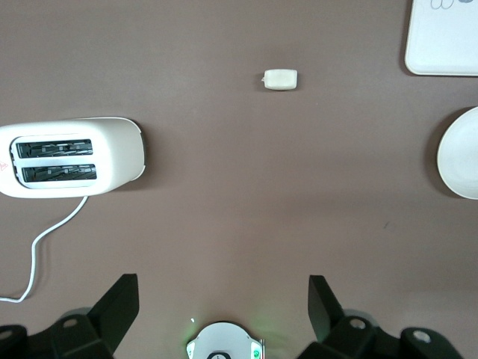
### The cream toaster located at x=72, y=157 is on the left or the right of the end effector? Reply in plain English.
With respect to the fingers, the cream toaster located at x=72, y=157 is located on the left.

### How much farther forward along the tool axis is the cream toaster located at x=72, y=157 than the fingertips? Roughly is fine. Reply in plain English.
Looking down the gripper's axis, the fingertips are behind the cream toaster located at x=72, y=157 by 33 centimeters.

